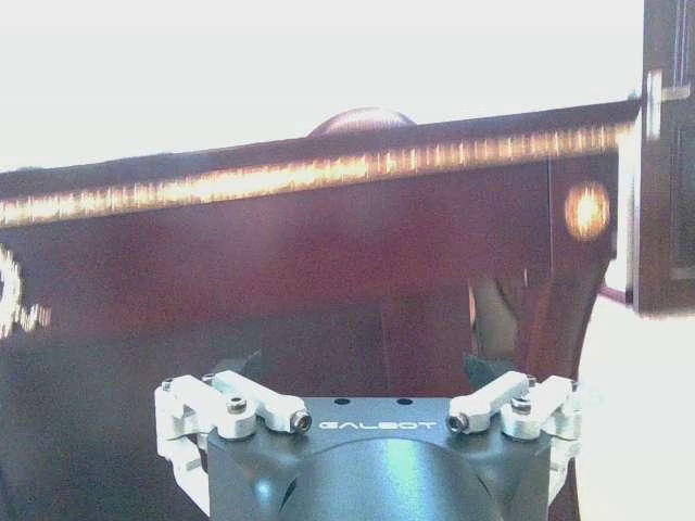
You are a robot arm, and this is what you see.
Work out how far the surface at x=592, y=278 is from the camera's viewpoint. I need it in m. 0.442
